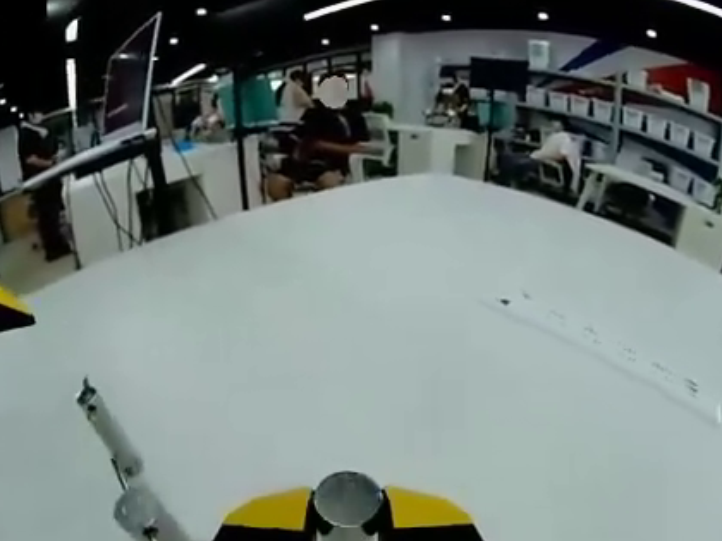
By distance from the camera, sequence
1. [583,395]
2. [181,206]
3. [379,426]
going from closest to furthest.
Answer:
[379,426]
[583,395]
[181,206]

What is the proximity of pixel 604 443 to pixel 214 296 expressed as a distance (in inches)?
14.71

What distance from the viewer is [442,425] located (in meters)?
0.21

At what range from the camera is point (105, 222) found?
5.258 ft

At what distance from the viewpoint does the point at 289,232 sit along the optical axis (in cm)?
52.8

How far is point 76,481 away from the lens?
0.474 ft

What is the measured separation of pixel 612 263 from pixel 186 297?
59.9 centimetres

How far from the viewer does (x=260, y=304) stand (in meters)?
0.34

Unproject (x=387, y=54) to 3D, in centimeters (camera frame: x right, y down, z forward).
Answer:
(50.4, -360.1, 525.6)

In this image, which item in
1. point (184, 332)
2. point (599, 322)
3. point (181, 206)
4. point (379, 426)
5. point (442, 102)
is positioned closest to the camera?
point (379, 426)

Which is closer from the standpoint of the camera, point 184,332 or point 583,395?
point 583,395

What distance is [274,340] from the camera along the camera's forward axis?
0.29 m

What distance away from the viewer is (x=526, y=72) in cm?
313.3

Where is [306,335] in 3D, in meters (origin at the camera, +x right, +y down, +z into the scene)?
(-0.045, 0.054, 0.297)

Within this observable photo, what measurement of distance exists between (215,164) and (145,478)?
6.758ft

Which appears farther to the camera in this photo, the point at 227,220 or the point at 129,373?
the point at 227,220

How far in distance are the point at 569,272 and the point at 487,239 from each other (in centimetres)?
13.4

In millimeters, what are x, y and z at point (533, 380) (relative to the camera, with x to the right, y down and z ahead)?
(134, 79, 249)

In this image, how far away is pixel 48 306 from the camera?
34.2 cm

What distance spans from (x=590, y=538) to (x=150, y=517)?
21.3 cm

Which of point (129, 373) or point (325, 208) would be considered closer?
point (129, 373)

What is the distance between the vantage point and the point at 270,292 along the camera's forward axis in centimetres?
36.4

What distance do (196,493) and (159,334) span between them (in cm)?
18.1
